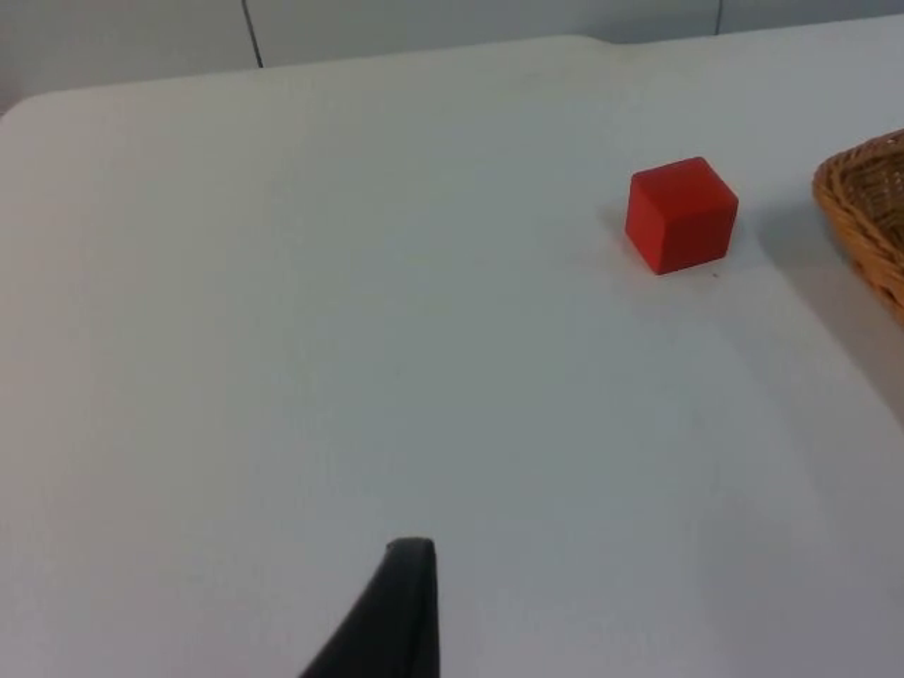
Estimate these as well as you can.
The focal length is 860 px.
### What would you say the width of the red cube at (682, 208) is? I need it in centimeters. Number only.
7.3

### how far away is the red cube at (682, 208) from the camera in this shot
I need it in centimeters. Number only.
52.6

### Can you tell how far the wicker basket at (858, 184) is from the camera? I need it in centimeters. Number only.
53.1

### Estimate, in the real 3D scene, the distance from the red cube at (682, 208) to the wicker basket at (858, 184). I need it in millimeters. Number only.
108

